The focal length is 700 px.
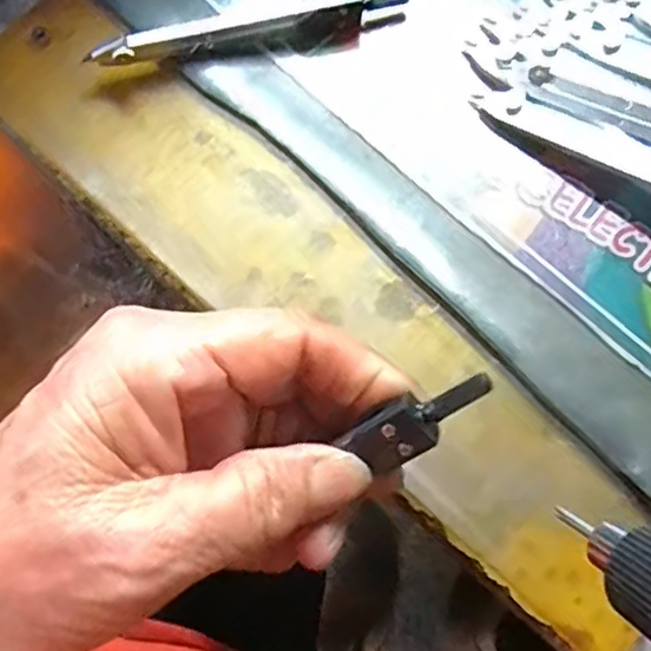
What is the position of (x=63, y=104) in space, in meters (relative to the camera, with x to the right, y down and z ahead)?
(-0.093, -0.078, 0.246)

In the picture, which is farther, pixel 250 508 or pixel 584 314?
pixel 584 314

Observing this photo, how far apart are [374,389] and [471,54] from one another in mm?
143

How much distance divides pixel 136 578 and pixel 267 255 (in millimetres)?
118

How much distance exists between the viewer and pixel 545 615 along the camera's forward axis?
205mm

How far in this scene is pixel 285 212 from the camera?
9.31 inches

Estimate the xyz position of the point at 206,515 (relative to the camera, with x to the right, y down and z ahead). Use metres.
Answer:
(-0.026, 0.041, 0.151)

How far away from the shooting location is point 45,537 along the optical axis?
0.462ft

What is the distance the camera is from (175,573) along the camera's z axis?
0.482 feet

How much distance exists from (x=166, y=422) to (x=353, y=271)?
0.318 feet

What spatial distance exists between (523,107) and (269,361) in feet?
0.455

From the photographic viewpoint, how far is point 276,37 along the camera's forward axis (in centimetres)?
25.1

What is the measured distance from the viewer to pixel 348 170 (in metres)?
0.238

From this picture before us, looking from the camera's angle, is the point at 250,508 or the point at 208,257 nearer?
the point at 250,508

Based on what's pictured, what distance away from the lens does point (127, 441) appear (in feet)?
0.494

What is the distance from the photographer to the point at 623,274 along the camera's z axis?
0.755 ft

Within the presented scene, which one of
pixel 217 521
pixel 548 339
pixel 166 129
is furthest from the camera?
pixel 166 129

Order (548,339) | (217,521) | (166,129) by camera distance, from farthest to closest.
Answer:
(166,129) → (548,339) → (217,521)

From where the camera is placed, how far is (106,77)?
0.808ft

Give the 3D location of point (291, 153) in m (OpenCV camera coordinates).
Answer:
(-0.012, -0.059, 0.240)

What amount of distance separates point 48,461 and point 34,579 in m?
0.023

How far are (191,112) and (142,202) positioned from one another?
0.120 feet
